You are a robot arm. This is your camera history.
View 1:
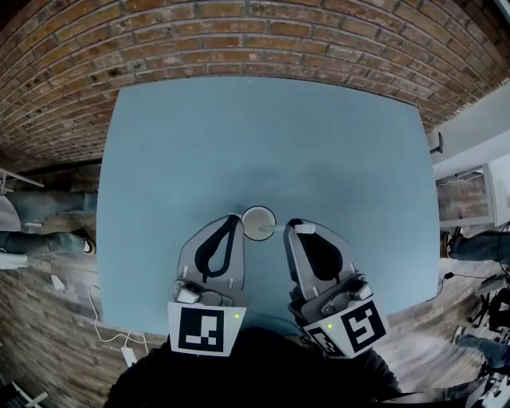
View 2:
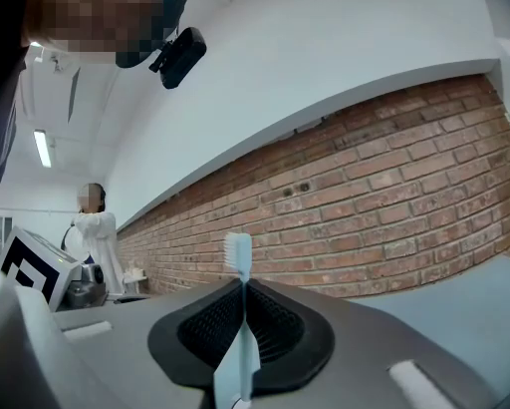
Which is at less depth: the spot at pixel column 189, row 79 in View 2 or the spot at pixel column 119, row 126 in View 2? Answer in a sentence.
The spot at pixel column 189, row 79 in View 2 is closest.
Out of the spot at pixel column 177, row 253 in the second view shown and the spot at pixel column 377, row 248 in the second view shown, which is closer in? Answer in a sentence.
The spot at pixel column 377, row 248 in the second view shown is closer to the camera.
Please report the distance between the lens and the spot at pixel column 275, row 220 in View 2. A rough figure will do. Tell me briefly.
Maybe 0.61 m.
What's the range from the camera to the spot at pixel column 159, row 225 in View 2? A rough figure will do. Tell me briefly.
Close to 1.19 m.
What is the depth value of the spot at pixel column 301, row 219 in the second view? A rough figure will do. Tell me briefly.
0.56 m, roughly.
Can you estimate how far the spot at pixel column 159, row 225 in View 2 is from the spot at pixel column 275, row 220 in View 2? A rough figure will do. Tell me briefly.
Best guess: 1.09 m.
